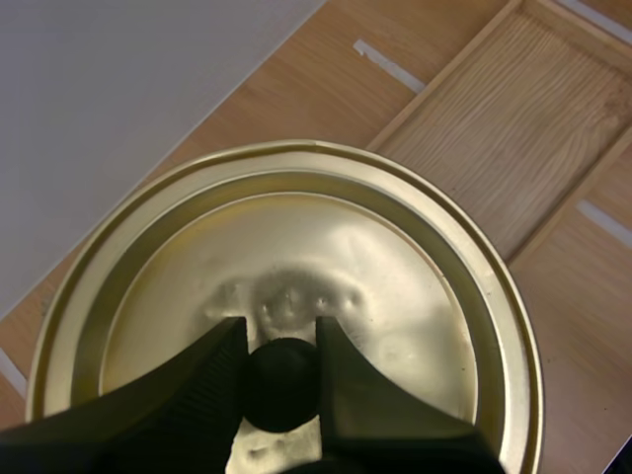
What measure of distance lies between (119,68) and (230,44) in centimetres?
12.1

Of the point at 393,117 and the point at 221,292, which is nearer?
the point at 221,292

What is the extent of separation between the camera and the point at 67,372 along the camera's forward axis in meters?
0.129

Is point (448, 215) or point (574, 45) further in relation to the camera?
point (574, 45)

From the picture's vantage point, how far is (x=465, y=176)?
0.334 metres

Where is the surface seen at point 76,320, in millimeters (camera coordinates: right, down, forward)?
(-86, 29, 132)

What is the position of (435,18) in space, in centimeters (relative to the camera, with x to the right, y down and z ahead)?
(11.3, -21.8, 38.0)

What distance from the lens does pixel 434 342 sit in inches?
5.41

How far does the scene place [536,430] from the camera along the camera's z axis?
0.403 ft

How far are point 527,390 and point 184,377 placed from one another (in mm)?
108

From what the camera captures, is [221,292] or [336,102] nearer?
[221,292]

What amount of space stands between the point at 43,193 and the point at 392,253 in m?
0.385

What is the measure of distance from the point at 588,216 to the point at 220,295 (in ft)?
1.060

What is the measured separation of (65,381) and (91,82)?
1.244 ft

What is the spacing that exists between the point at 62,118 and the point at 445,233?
0.424m

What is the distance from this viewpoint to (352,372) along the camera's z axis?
8.6cm

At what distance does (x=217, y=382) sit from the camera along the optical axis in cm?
9.9

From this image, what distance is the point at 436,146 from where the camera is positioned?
342 millimetres

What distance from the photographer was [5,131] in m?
0.398

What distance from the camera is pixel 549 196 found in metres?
0.323

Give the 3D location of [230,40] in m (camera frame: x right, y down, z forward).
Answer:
(-0.095, -0.201, 0.393)
